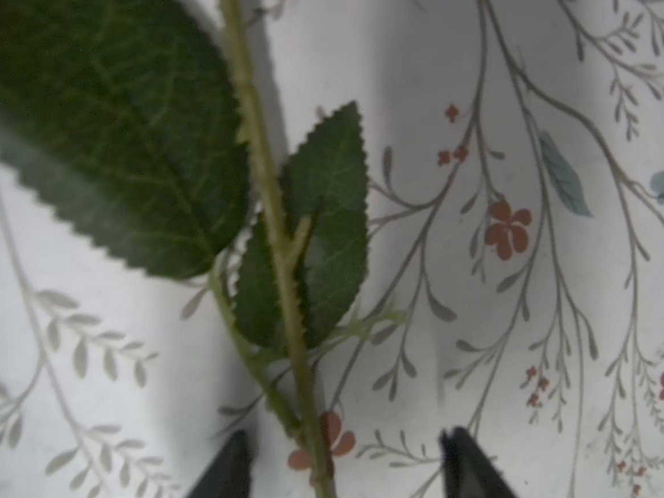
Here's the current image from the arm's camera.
distance camera the loose stem at pixel column 273, row 220
Answer in centimeters. Digits only.

8.9

Estimate the depth separation of pixel column 553, row 305 relative to pixel column 212, row 11. Answer in centimeters. Digits only.

3.4

Between pixel column 60, row 137 and pixel column 657, row 265, which is at greater depth?

pixel column 657, row 265

How far is it from pixel column 212, row 11 over to the loose stem at pixel column 273, row 220 (centimeters)? Digits only.

4.4

